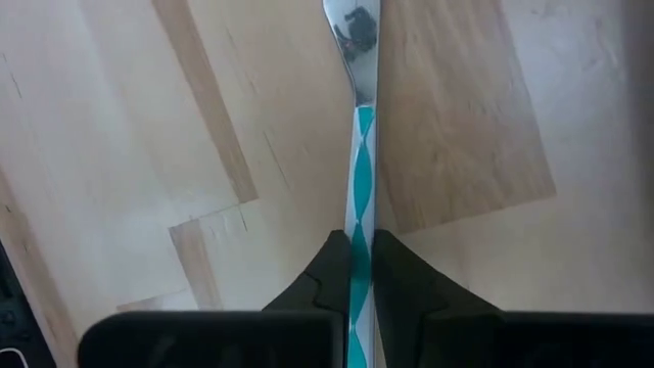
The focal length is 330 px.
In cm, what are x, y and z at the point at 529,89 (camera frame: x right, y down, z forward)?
(4.5, -2.2, 7.3)

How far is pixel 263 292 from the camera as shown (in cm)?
9.0

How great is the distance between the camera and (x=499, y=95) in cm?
7.5

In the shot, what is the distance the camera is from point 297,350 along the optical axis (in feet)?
0.12

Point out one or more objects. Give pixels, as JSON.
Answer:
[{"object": "teal-and-white handle", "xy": [359, 175]}]

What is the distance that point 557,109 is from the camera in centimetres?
7.3

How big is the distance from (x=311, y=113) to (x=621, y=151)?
71mm

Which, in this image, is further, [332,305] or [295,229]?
[295,229]

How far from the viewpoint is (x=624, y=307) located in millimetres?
78

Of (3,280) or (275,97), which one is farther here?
(3,280)

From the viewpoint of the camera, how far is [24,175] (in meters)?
0.11

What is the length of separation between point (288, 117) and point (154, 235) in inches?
2.26

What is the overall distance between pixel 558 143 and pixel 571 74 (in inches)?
0.59

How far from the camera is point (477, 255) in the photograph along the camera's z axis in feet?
0.27

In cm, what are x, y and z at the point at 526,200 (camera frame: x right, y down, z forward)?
(4.7, 0.3, 7.8)

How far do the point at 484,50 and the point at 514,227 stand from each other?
4.2 cm

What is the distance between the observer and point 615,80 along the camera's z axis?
0.07m

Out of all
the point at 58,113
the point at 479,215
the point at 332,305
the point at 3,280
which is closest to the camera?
the point at 332,305
